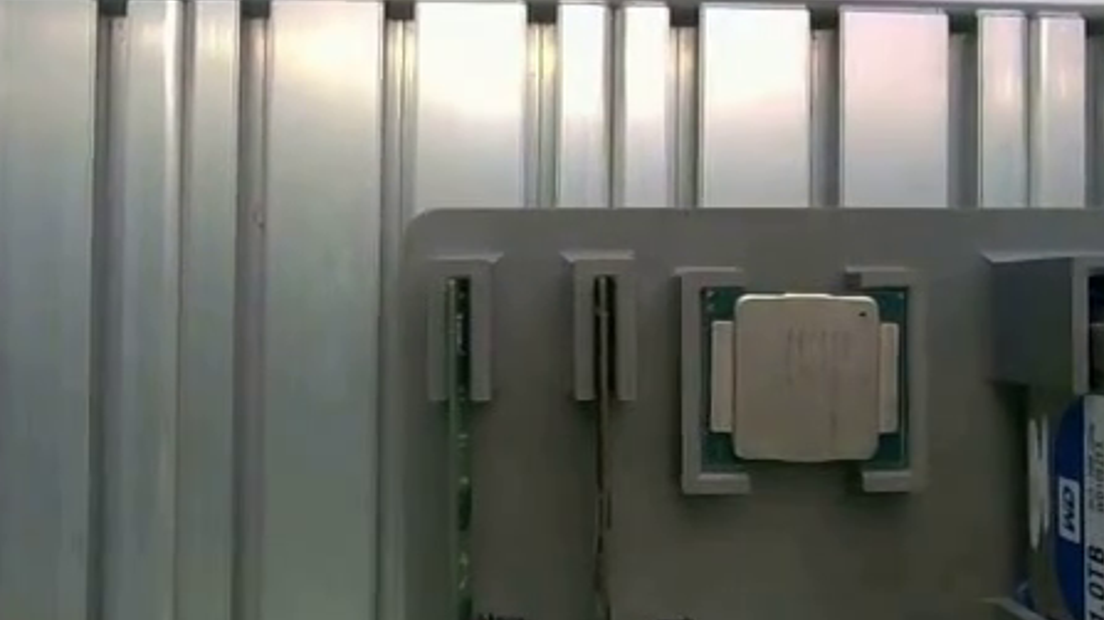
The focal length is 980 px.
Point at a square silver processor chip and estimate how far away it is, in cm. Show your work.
Position in the image: (803, 344)
Edges: (805, 295), (805, 460)
Span in pixels = 460 − 295 = 165 px
Real span ≈ 4.3 cm
Distance = focal length × real span ÷ span in pixels = 980 × 4.3 ÷ 165 = 25.5 cm
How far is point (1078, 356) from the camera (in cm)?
22.9
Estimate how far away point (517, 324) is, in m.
0.262
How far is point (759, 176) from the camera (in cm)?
27.2
